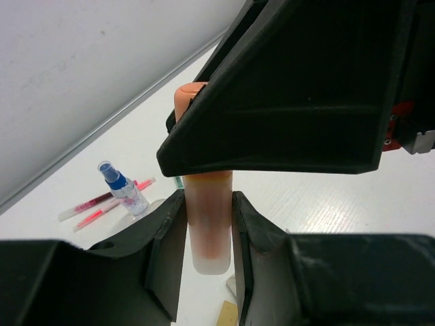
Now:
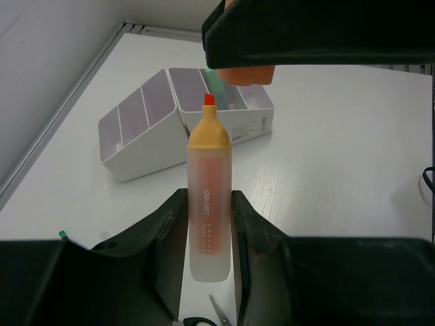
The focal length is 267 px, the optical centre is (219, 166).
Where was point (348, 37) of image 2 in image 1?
moved
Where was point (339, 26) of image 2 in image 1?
moved
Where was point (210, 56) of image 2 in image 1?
moved
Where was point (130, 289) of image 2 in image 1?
on the gripper
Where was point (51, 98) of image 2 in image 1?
[184, 49]
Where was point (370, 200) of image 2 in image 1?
out of view
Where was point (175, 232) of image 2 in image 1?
on the gripper
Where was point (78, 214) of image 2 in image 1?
hidden
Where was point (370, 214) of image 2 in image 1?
out of view
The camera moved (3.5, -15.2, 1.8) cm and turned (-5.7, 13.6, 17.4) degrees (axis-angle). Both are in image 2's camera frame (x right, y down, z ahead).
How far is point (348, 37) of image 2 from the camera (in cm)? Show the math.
In image 1: it moved, so can't triangulate
Depth: about 8.9 cm
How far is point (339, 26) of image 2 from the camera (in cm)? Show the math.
In image 1: it moved, so can't triangulate
Depth: about 8.8 cm
